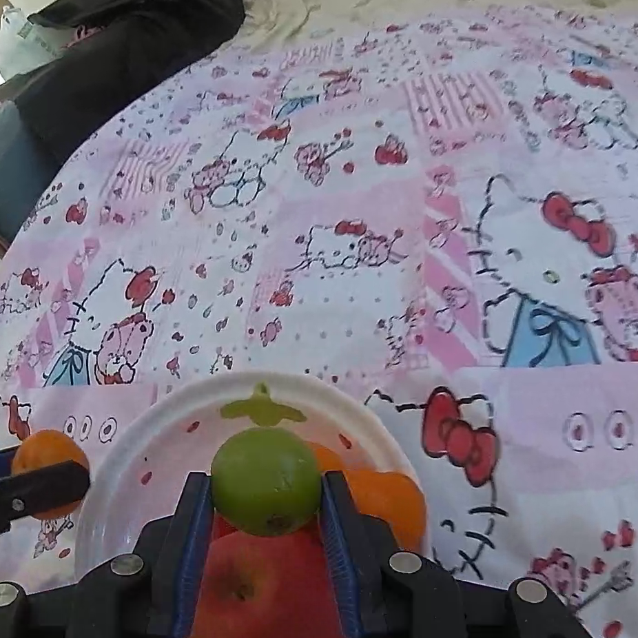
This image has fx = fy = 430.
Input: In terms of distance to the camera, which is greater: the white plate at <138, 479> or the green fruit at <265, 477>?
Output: I'd go with the white plate.
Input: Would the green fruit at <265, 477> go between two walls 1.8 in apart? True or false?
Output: true
